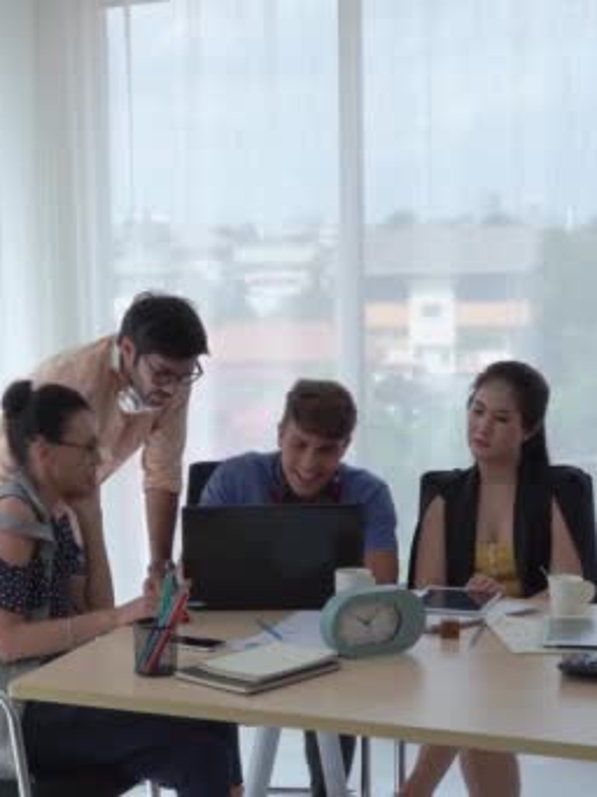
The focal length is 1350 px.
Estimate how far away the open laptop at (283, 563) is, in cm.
266.8
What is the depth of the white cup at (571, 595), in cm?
250.2
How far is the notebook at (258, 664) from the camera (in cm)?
221.1
